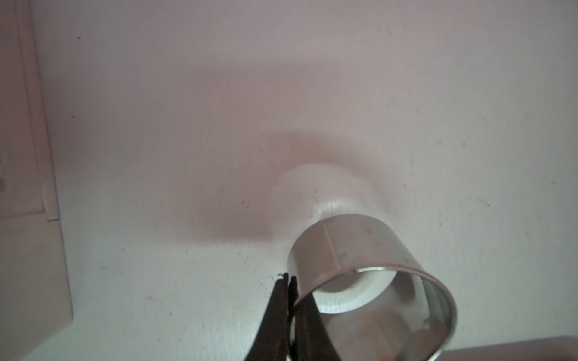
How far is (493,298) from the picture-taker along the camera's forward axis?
5.31 inches

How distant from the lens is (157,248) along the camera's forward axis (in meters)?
0.127

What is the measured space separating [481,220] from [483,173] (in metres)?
0.029

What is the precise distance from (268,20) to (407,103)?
0.341 feet

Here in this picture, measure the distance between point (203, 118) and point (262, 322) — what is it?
0.363ft

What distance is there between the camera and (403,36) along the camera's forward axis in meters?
0.134

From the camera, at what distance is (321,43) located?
13.2cm

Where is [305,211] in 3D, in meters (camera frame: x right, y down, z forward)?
(0.011, 0.021, 0.131)

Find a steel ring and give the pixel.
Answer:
[359,249]

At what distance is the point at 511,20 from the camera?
0.452 ft

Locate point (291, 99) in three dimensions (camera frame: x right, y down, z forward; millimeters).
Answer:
(1, -47, 130)

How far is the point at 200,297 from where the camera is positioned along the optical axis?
129 millimetres

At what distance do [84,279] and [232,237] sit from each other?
0.093m

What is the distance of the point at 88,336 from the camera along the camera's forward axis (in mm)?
125

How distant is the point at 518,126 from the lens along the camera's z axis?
0.137m
